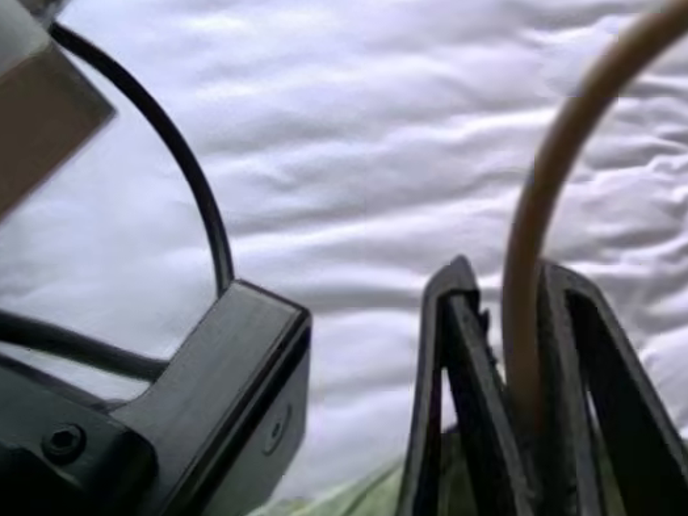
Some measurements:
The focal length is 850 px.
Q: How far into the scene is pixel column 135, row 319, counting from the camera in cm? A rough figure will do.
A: 57cm.
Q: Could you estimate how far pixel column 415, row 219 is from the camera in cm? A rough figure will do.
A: 59cm.
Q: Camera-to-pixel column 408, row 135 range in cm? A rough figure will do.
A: 61cm.
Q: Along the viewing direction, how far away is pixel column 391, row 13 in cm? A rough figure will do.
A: 66cm.
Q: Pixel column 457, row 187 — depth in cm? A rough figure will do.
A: 59cm.
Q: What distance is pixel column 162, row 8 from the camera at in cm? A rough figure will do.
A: 68cm.
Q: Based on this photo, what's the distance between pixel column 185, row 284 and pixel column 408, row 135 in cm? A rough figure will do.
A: 19cm.
